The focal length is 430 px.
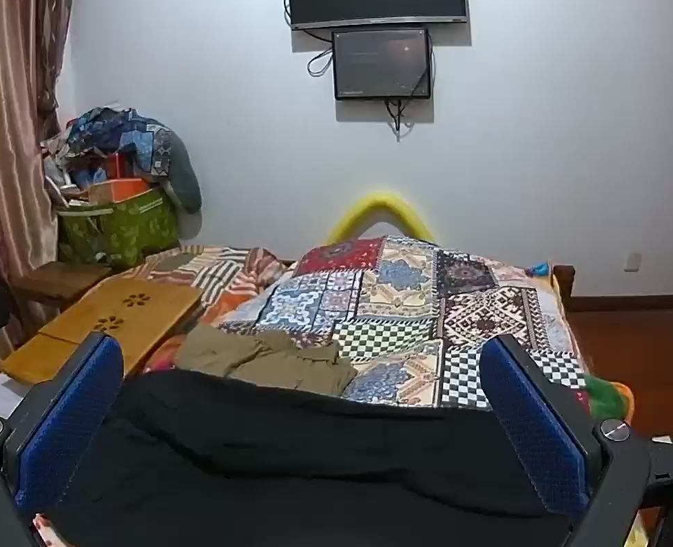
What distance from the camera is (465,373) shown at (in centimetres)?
64.3

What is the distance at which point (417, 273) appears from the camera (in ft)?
3.286

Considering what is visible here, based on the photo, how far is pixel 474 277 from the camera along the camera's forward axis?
95.9cm

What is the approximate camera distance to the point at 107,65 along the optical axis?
1.803 m

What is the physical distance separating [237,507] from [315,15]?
5.542ft

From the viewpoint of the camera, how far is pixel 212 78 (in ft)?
5.721

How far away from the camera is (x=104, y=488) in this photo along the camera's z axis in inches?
15.61

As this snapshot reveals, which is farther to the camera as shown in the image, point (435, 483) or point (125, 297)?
point (125, 297)

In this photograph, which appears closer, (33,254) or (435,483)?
(435,483)

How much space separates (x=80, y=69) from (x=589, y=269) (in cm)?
282.2

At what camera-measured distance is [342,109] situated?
1.698m

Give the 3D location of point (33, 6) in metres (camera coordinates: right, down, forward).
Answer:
(-1.526, -1.314, 1.426)

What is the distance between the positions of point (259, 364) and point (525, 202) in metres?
1.438

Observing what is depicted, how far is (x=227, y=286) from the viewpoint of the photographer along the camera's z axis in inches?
50.21

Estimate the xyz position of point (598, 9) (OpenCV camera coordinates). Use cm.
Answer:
(113.1, -103.8, 127.1)

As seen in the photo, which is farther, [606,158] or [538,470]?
[606,158]

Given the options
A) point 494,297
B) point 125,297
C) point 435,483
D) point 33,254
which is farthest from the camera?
point 33,254

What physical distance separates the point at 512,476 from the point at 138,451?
45.1 centimetres

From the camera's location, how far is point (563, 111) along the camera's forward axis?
1.494m

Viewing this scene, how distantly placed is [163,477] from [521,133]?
169.6 centimetres

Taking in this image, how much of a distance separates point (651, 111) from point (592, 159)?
38.3 centimetres

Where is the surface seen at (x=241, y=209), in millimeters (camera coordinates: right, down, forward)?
(-450, -299, 1971)

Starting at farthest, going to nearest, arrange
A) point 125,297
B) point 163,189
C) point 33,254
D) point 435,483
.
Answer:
point 163,189 > point 33,254 > point 125,297 > point 435,483
